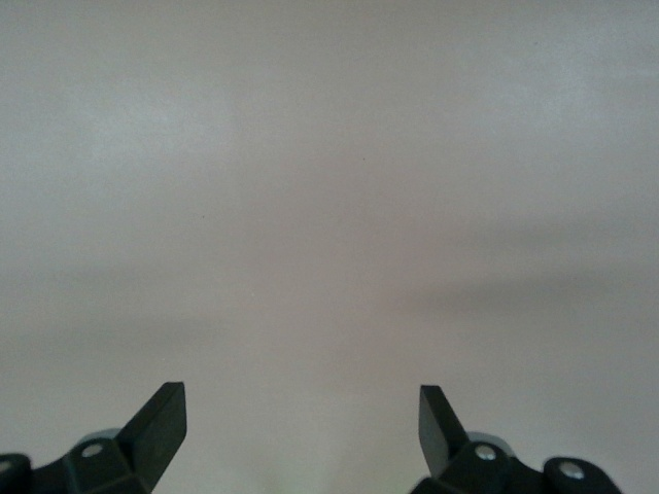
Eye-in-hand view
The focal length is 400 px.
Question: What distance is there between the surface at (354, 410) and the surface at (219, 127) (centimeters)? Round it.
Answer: 44cm

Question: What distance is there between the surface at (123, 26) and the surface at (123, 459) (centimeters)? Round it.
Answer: 53cm

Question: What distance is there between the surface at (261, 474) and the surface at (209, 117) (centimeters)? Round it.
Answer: 53cm

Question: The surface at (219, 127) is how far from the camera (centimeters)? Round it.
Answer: 50cm

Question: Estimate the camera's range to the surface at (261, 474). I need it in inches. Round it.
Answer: 24in

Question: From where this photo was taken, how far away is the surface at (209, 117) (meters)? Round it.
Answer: 0.50m

